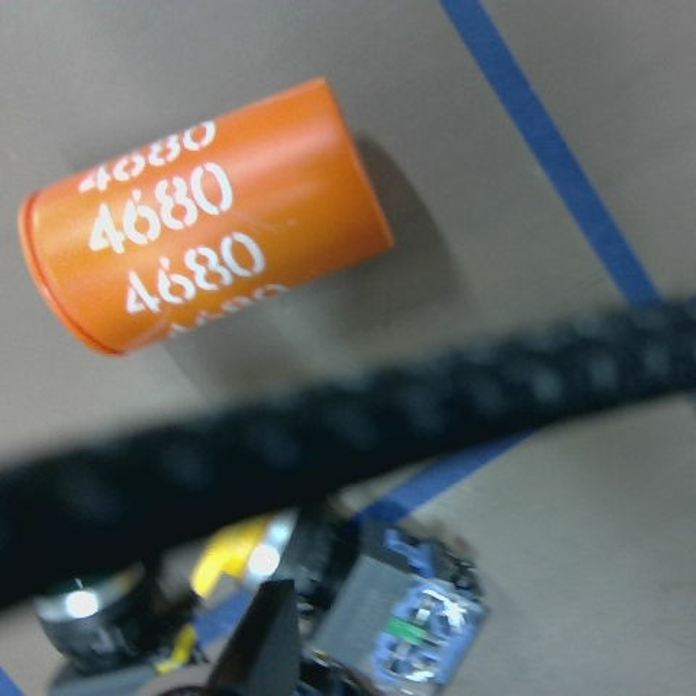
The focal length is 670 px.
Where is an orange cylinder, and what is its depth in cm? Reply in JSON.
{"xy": [248, 203], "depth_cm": 15.5}
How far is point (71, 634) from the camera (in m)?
0.18
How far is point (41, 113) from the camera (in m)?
0.19
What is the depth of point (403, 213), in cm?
20.2
